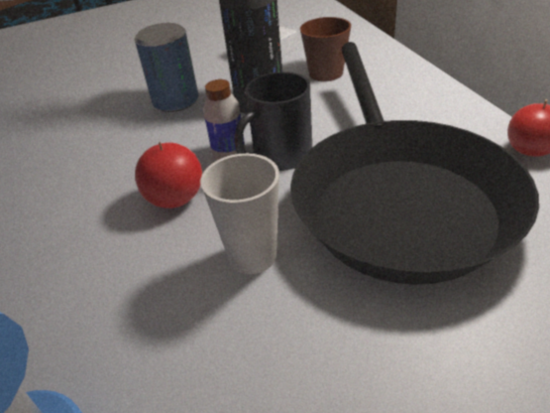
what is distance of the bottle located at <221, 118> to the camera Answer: In this image, the depth of the bottle located at <221, 118> is roughly 60.2 cm.
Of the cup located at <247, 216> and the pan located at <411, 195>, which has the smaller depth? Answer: The cup located at <247, 216> and the pan located at <411, 195> differ in depth, and the closer of them is the cup.
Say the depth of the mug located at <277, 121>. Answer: The camera's distance to the mug located at <277, 121> comes out to 57.4 cm.
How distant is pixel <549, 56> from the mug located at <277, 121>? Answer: The mug located at <277, 121> and pixel <549, 56> sit about 71.2 cm from each other.
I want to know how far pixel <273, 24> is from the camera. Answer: Along the camera's viewing axis, pixel <273, 24> is 65.5 cm out.
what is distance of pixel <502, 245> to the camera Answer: Relative to the camera, pixel <502, 245> sits at a depth of 46.7 cm.
